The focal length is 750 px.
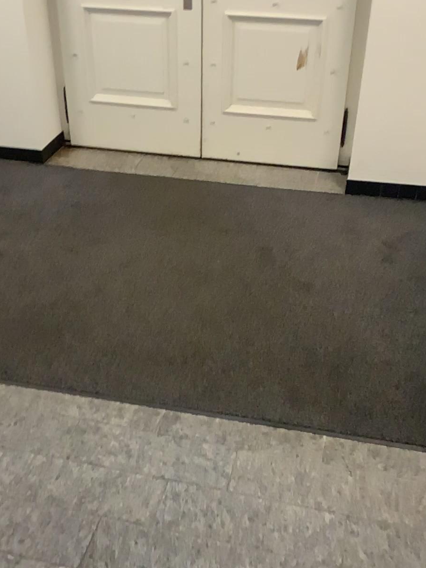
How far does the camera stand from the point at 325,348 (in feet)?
10.5

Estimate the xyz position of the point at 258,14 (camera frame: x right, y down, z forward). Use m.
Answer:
(0.25, -1.51, 4.22)

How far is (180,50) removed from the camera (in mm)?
4433

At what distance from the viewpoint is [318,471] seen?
2.62 metres

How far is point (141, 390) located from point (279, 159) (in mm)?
2166

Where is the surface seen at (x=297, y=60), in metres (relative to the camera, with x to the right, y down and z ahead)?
(0.48, -1.27, 4.32)

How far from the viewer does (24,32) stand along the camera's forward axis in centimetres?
432

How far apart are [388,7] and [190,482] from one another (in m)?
2.56

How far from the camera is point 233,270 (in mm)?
3711

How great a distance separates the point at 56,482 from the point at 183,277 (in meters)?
1.37

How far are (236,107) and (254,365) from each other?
79.0 inches

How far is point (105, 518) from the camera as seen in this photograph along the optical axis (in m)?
2.43

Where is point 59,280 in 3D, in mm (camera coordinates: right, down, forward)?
(-738, -16, 3604)

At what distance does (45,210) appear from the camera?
4221 mm

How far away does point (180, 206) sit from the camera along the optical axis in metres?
4.30

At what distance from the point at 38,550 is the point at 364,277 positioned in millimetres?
2035

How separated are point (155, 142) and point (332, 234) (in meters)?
1.40

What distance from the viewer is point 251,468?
8.61ft
